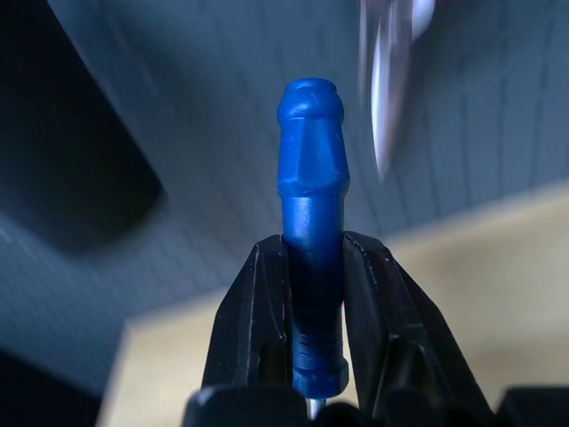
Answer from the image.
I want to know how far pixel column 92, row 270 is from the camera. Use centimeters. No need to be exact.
Approx. 33 cm.
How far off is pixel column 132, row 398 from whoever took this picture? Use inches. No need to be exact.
Approx. 13 in.
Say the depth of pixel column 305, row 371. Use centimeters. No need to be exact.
Approx. 10 cm.
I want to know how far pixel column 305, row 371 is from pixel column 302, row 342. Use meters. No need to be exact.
Approx. 0.01 m.
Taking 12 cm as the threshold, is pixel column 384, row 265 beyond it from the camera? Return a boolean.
False
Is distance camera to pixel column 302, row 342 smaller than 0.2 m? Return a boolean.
True
